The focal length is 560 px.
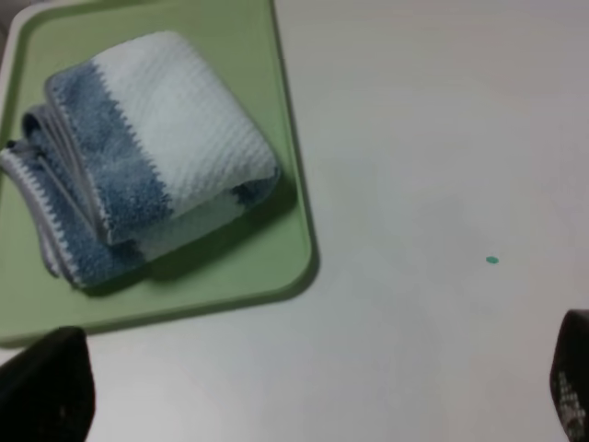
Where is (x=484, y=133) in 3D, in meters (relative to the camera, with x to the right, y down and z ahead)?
(0.160, -0.072, 0.473)

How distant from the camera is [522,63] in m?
0.514

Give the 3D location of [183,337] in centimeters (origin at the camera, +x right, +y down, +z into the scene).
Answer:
(-7.7, 8.3, 39.5)

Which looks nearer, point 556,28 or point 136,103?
point 136,103

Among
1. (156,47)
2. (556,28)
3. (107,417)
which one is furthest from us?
(556,28)

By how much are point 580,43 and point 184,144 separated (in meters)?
0.380

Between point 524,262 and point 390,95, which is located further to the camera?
point 390,95

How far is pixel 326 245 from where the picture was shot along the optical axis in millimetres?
426

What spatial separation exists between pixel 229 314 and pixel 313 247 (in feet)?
0.265

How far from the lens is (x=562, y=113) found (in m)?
0.476

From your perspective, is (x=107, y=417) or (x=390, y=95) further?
(x=390, y=95)

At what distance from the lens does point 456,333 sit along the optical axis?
1.243ft

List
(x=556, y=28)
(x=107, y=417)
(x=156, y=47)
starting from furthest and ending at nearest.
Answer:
(x=556, y=28), (x=156, y=47), (x=107, y=417)

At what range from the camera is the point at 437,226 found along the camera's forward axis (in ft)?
1.400

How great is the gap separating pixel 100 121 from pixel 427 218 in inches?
9.96

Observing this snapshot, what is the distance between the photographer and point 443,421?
1.144 ft

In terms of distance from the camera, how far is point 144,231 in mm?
385

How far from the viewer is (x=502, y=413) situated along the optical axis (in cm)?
34.8

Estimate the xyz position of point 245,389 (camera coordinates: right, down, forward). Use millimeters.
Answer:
(-32, 112, 370)

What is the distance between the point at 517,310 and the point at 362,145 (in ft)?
0.602

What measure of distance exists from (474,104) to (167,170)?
0.277 metres

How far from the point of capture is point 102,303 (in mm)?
414

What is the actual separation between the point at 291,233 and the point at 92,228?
144 millimetres
